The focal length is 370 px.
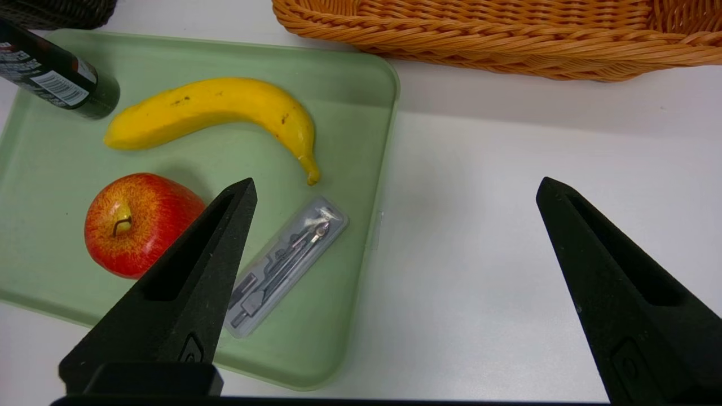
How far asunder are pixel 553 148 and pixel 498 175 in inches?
1.80

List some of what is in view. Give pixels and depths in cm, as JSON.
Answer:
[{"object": "tray", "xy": [356, 268], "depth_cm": 28.4}]

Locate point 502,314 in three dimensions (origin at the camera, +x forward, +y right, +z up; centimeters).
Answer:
(26.1, 9.9, -7.9)

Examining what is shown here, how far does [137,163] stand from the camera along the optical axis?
339 mm

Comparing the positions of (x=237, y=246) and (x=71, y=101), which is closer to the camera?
(x=237, y=246)

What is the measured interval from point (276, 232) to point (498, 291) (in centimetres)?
17.8

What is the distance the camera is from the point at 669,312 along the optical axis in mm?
70

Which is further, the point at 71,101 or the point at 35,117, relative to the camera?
the point at 35,117

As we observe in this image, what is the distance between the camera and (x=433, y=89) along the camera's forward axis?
0.999 ft

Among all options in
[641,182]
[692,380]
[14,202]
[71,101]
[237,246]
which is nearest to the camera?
[692,380]

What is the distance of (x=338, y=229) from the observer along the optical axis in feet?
0.918

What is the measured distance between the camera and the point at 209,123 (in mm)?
320

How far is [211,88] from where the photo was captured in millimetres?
296

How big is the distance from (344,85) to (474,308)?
209 millimetres

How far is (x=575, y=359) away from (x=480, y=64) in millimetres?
228

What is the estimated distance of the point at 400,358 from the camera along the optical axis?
0.267m

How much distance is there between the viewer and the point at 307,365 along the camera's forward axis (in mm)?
276

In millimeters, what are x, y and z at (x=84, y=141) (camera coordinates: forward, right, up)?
(354, -273, 62)
